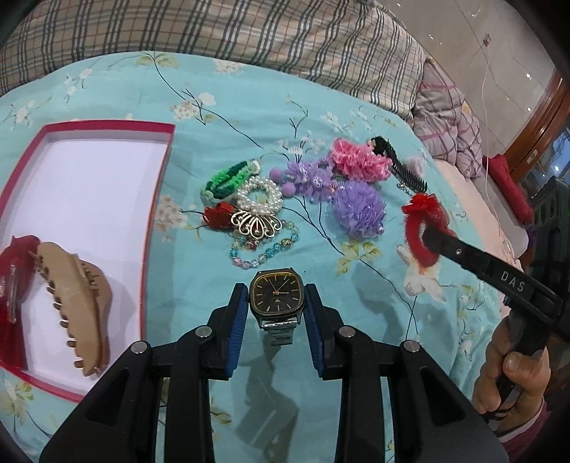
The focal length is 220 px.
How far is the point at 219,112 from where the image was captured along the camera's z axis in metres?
0.286

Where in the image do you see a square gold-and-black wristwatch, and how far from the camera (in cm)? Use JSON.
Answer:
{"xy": [277, 297], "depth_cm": 11.0}

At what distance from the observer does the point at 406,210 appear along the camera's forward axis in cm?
16.1

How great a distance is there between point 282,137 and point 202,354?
0.301 metres

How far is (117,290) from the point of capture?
14.3 centimetres

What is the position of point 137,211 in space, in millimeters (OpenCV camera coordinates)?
(-132, -22, 182)

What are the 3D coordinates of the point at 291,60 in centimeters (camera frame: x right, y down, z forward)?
(3.9, -38.9, 38.0)

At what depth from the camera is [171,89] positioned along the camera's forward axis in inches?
10.10

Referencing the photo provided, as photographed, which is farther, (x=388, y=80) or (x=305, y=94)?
(x=388, y=80)

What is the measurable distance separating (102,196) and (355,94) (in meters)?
0.647

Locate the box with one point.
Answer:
[155, 183]

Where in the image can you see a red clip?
[14, 281]

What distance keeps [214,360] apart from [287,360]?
4.58 inches

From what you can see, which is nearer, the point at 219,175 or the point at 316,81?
the point at 219,175

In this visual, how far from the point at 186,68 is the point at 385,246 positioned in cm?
41.4

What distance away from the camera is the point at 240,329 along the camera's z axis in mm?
91

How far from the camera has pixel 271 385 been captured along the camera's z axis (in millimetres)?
146

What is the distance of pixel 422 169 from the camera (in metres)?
0.380

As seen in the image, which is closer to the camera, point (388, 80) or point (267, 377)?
point (267, 377)

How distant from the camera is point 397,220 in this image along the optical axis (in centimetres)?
28.5
